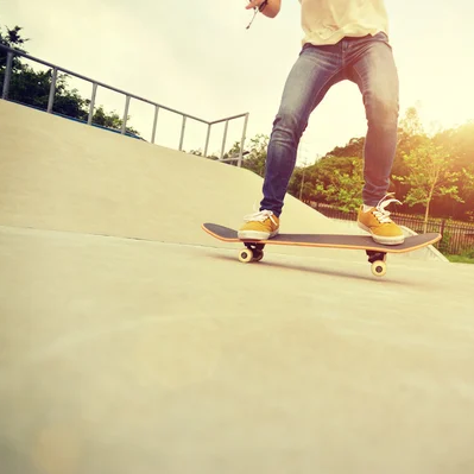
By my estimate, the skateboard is 5.4 feet from the camera.
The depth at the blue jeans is 5.3 feet.
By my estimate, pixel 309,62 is 5.3 feet from the camera.
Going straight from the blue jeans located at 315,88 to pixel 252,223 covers 1.7 feet.
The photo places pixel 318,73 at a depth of 5.2 feet.
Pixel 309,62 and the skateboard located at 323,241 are 2.0 feet apart.
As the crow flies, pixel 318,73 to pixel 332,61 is 0.2 feet.
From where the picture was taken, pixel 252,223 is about 5.2 feet away.
